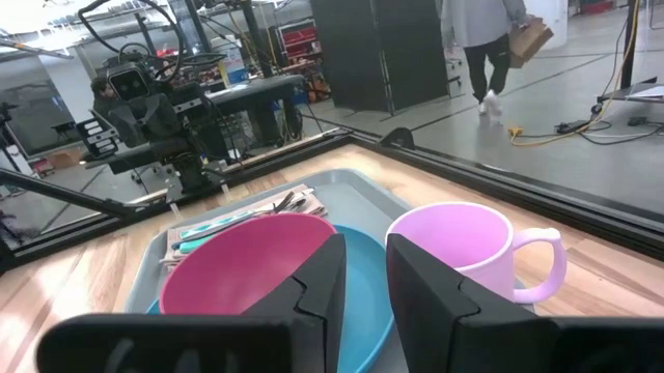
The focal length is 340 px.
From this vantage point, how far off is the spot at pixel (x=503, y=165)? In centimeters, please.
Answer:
246.3 centimeters
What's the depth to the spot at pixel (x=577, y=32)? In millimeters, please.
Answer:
4984 millimeters
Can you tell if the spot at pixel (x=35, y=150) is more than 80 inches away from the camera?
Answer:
Yes
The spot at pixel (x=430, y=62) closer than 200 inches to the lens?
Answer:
Yes
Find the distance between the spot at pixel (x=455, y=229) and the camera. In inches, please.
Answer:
10.7 inches
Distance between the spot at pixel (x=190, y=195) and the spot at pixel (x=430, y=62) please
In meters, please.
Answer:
4.340 meters
